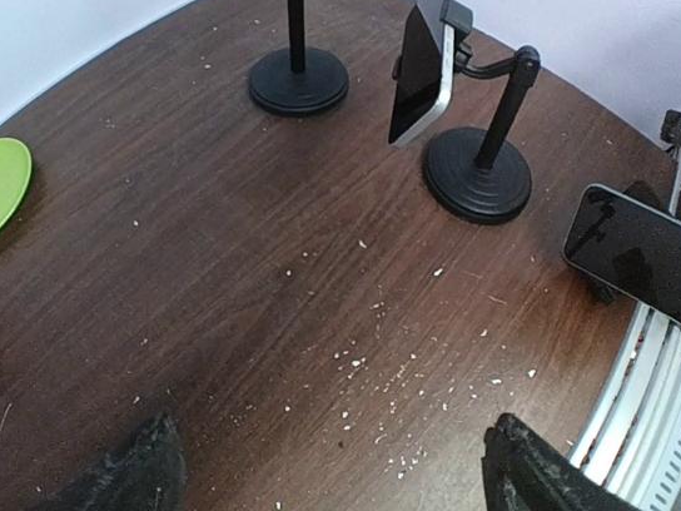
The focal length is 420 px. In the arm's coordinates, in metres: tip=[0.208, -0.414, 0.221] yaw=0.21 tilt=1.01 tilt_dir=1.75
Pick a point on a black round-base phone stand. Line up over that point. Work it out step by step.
Black round-base phone stand: at (297, 82)
Going straight down, the gripper lands at: (320, 461)
Error right in the image: about -0.031 m
Error up in the image: about 0.361 m
Image right, in the arm's axes = (cos(yaw), sin(yaw)) = (cos(0.21), sin(0.21)) = (0.978, 0.208)
Image up, in the arm's axes = (-sin(yaw), cos(yaw)) = (-0.208, 0.978)
Move = error right * image right + error up * image up = -0.031 * (0.978, 0.208) + 0.361 * (-0.208, 0.978) = (-0.105, 0.347) m
Goal = tip + move = (0.208, -0.414) + (-0.105, 0.347) = (0.103, -0.067) m
Distance to move = sqrt((-0.105)^2 + 0.347^2) = 0.363 m
Already lined up (within 0.02 m)? 0.363 >= 0.02, so no
